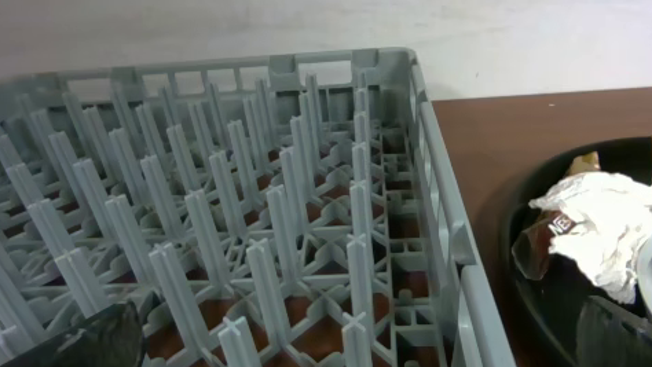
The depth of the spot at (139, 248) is 32.7cm.
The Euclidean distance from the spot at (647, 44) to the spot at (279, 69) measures 47.6cm.
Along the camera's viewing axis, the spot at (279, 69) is 52.2cm out.
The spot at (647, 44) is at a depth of 54.2cm.
